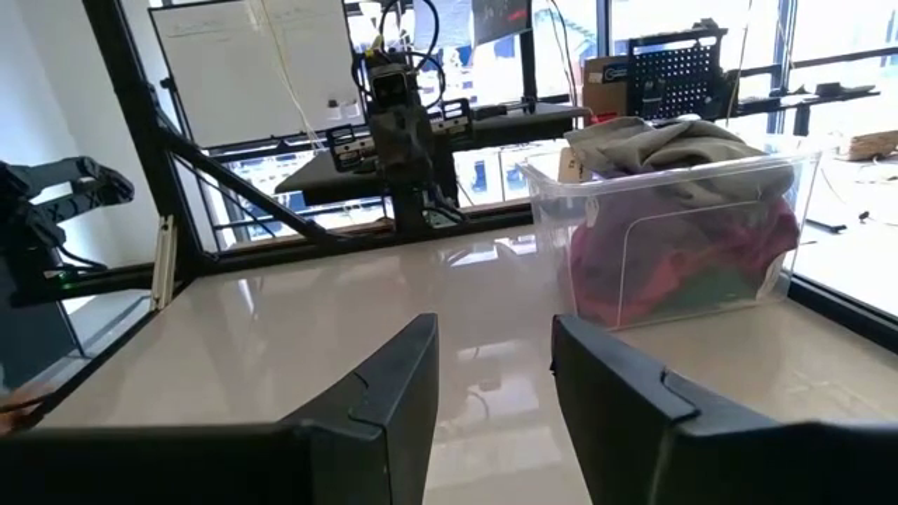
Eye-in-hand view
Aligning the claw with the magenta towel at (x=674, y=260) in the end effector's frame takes 18 cm right and 9 cm down.
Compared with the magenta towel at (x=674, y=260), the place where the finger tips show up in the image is lower.
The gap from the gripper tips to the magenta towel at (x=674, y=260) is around 36 cm.
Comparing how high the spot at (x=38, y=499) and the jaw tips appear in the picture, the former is lower.
